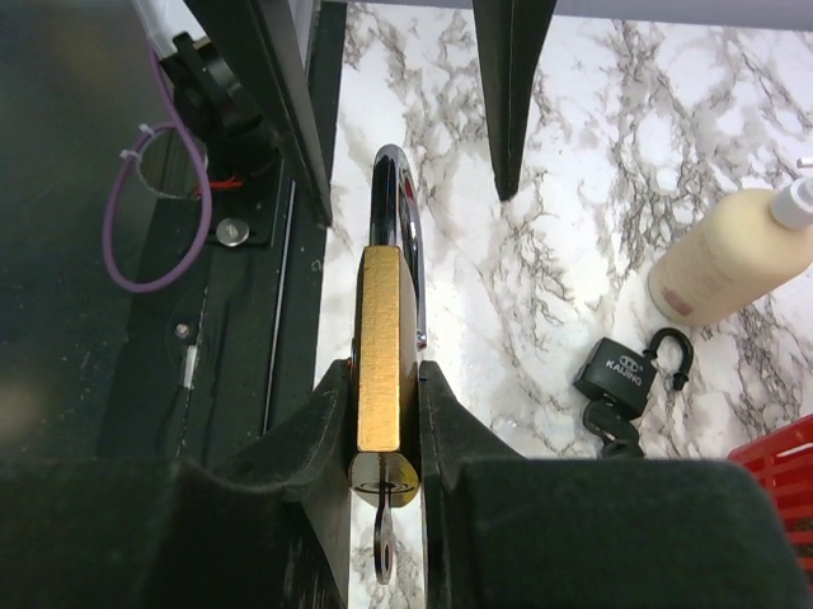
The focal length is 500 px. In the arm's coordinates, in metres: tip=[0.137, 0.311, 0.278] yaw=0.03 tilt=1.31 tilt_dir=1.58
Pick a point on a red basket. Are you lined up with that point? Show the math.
Red basket: at (778, 457)
Going straight down, the gripper lands at: (389, 373)
Error right in the picture ≈ 0.273 m
Error up in the picture ≈ 0.003 m
Picture right, in the arm's axes = (cos(yaw), sin(yaw)) = (cos(0.03), sin(0.03)) = (1.000, 0.030)
Picture up, in the arm's axes = (-sin(yaw), cos(yaw)) = (-0.030, 1.000)
Move = error right × picture right + error up × picture up = 0.273 × (1.000, 0.030) + 0.003 × (-0.030, 1.000) = (0.273, 0.011) m
Goal = tip + move = (0.137, 0.311) + (0.273, 0.011) = (0.410, 0.322) m
Distance to move = √(0.273² + 0.011²) = 0.273 m
Lined up (within 0.02 m)? 0.273 ≥ 0.02, so no
